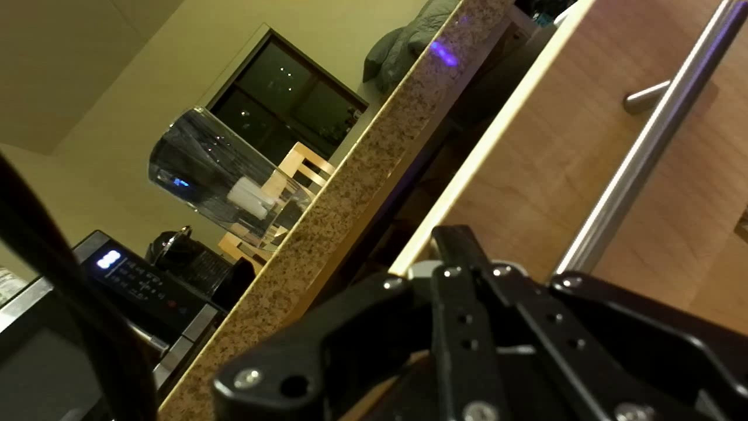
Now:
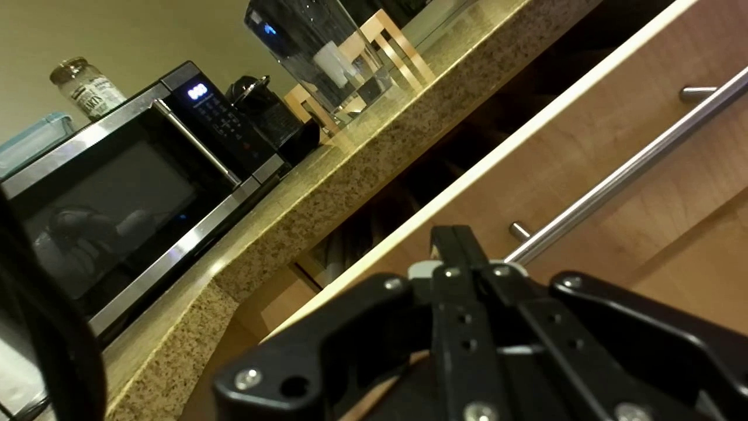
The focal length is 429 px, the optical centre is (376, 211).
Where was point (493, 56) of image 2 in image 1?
[379, 145]
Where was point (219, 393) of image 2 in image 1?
on the gripper
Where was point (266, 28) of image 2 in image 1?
[176, 181]
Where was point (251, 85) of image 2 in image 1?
[171, 239]
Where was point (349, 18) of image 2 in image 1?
[256, 153]
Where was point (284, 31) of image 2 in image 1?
[192, 179]
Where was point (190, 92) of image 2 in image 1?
[100, 262]
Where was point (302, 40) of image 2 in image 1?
[212, 183]
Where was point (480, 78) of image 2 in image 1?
[373, 169]
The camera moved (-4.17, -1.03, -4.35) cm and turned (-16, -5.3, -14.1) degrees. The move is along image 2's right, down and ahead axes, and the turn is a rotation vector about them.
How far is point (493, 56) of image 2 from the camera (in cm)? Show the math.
In image 1: (379, 145)
Lens distortion: small
With the camera's turn undone = (379, 145) rotated by (16, 5.3, 14.1) degrees = (454, 22)
Parallax in x = 454 - 493 = -39 px
Pixels from centre = 454 - 376 = 78 px
Depth = (focal length × move right - pixels from centre × move ahead) / parallax = (429 × (-4.17) - 78 × (-4.35)) / (-39) = (-1788.93 - (-339.3)) / (-39) = -1449.63 / (-39) = 37.2 cm
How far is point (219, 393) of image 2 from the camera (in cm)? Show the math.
In image 1: it moves with the camera, so can't triangulate
Depth ≈ 8.0 cm
